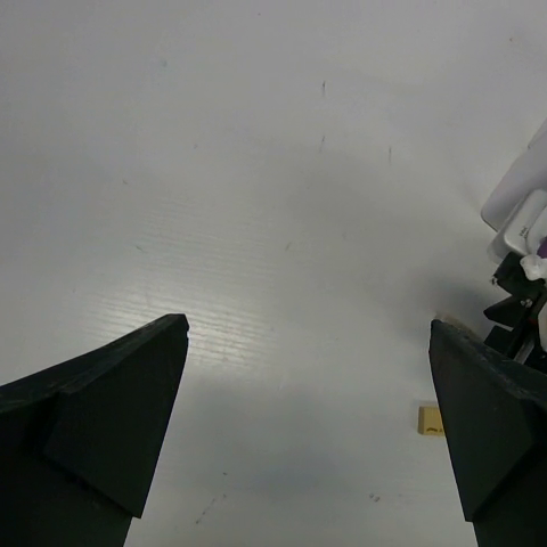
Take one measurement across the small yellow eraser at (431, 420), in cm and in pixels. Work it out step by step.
Real size ≈ 2.2 cm
Endpoints: (431, 406), (431, 434)
Size in pixels = 434 − 406 = 28 px
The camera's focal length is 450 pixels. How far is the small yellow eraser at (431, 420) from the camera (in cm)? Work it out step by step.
Distance from the camera = focal length × real size ÷ size in pixels = 450 × 2.2 ÷ 28 = 35.4 cm
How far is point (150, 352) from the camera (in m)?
0.12
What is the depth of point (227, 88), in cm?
39.1
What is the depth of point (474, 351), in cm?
11.0
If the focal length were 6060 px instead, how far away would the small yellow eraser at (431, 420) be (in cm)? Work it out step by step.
Distance from the camera = focal length × real size ÷ size in pixels = 6060 × 2.2 ÷ 28 = 476.1 cm
